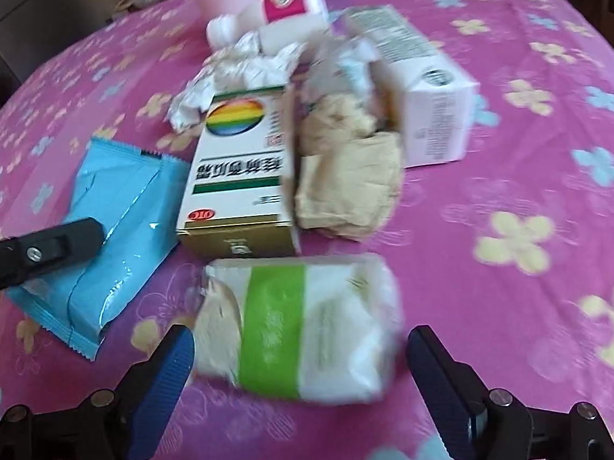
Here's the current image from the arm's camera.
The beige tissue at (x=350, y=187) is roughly 0.041 m across.
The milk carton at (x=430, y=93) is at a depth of 0.119 m.
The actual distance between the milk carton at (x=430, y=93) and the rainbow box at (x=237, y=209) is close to 0.095 m.
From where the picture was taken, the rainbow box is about 0.135 m away.
